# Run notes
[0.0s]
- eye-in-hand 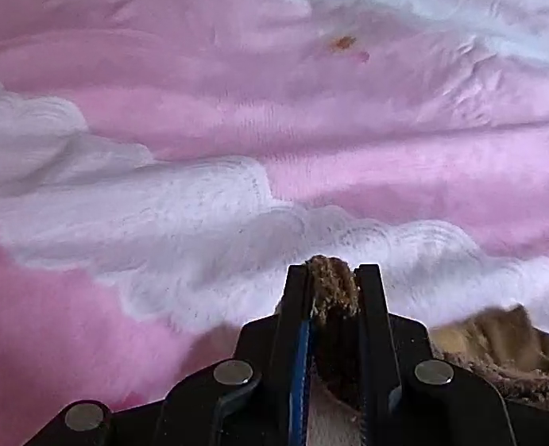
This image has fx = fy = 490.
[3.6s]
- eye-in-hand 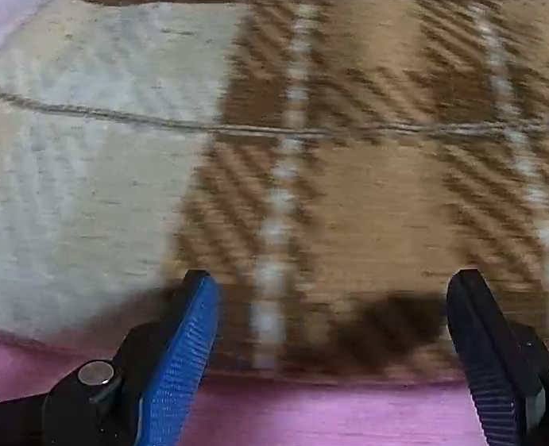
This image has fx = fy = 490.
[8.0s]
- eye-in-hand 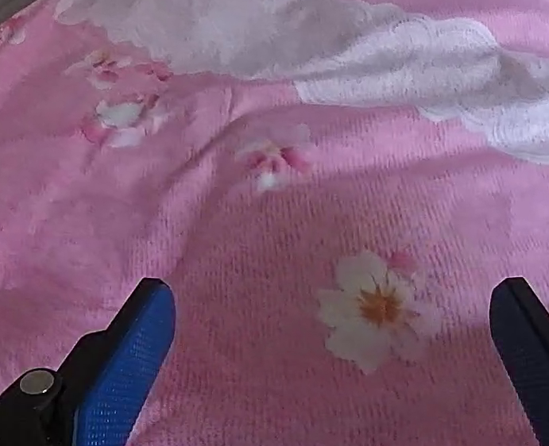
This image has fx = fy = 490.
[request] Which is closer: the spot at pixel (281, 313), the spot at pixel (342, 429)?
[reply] spot at pixel (342, 429)
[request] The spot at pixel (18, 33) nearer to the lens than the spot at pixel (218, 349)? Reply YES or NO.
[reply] NO.
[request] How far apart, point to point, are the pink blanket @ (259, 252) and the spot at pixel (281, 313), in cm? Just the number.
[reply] 3.9
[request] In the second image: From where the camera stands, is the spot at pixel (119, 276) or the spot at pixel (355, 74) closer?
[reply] spot at pixel (119, 276)
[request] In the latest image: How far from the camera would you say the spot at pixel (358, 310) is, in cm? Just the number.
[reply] 23.9
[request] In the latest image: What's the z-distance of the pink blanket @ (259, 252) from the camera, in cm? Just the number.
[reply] 27.0
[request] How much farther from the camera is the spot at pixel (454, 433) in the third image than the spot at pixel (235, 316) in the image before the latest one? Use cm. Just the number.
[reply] 6.3
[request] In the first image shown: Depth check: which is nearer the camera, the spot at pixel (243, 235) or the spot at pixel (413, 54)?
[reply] spot at pixel (243, 235)
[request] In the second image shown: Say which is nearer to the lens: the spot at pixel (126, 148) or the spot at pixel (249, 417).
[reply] spot at pixel (249, 417)
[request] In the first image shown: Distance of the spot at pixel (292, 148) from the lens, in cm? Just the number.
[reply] 34.4
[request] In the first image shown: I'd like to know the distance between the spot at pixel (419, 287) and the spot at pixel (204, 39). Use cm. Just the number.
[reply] 30.6
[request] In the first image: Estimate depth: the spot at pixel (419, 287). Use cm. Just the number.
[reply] 28.7
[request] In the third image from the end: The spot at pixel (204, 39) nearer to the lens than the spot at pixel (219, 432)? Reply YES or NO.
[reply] NO.
